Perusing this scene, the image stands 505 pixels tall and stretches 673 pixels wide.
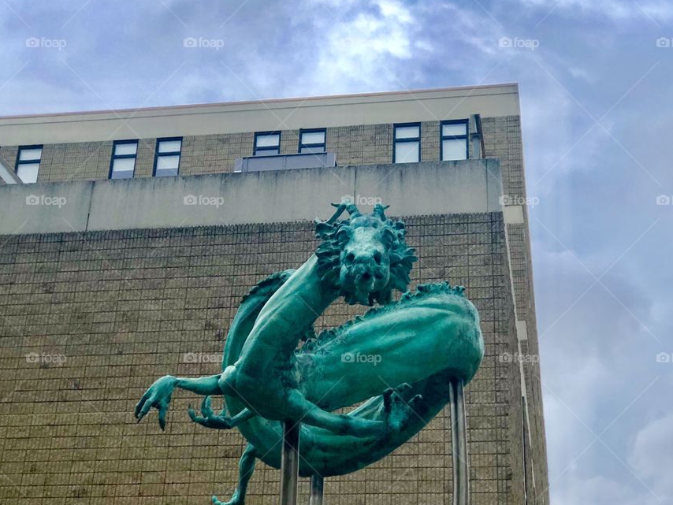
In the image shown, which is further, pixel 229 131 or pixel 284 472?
pixel 229 131

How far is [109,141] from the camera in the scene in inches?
1417

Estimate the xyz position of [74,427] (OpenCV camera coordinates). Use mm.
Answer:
(-5577, 3724, 23810)

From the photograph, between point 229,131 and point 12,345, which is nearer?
point 12,345

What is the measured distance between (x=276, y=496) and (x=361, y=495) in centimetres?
175

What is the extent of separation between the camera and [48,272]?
85.1 feet

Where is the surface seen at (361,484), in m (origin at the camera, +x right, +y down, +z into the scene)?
(0.49, 4.58, 22.07)

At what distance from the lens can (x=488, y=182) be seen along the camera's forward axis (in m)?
24.5

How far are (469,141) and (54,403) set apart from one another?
45.7 ft

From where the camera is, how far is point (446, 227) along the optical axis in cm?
2424

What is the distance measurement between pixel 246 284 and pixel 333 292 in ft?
49.9

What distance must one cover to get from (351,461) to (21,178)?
27897 mm

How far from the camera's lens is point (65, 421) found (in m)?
23.9

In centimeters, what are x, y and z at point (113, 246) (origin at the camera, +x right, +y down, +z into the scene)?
(-518, -15, 2600)

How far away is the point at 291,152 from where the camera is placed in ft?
112

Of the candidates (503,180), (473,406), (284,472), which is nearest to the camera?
(284,472)

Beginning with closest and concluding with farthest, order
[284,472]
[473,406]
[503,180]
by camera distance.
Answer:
[284,472], [473,406], [503,180]

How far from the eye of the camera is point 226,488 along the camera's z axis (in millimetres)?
22504

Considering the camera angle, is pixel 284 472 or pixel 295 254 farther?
pixel 295 254

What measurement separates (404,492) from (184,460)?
15.1ft

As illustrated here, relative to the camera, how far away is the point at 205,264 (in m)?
25.2

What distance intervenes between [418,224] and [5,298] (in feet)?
32.0

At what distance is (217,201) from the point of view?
1025 inches
